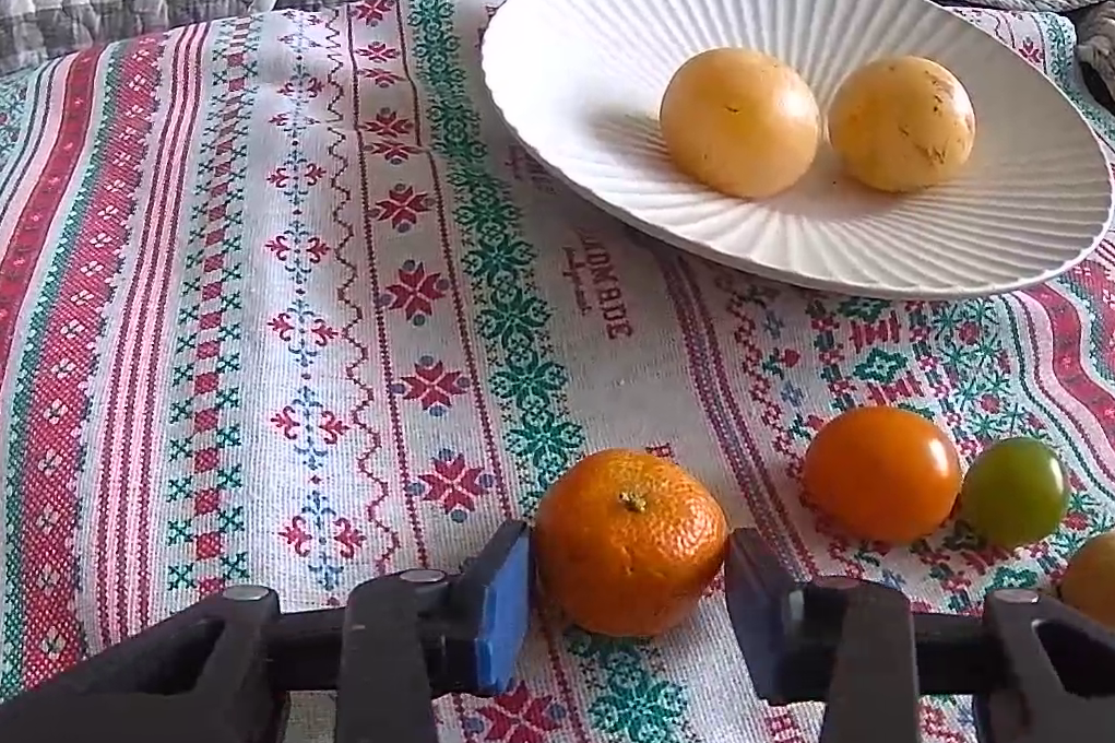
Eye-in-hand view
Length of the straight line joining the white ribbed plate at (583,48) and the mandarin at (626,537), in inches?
7.3
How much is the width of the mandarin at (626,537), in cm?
3.4
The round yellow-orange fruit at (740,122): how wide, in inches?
1.9
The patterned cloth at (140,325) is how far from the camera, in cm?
18.8
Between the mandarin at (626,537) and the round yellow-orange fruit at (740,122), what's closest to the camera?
mandarin
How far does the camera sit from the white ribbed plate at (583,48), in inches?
10.4
